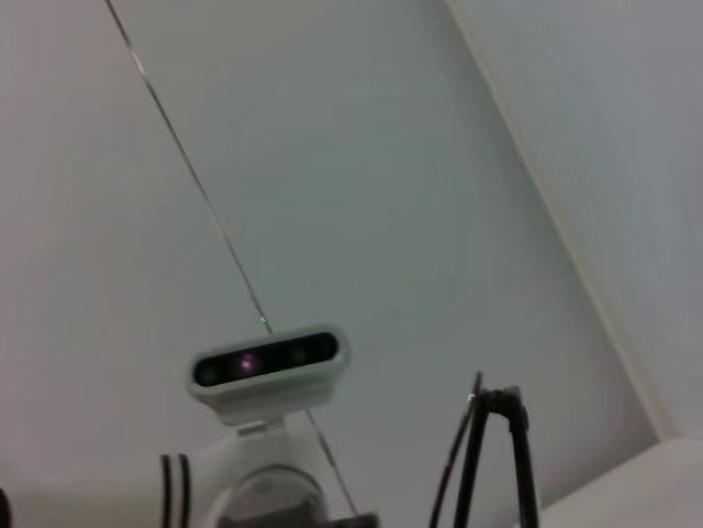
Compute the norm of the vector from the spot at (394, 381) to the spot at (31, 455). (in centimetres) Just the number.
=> 35.8
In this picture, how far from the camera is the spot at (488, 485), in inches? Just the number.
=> 28.4
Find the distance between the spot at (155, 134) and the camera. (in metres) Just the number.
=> 0.658
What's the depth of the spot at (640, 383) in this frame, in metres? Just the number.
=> 0.771
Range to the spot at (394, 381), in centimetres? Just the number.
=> 70.3
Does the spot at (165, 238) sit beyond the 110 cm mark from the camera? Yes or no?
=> No.
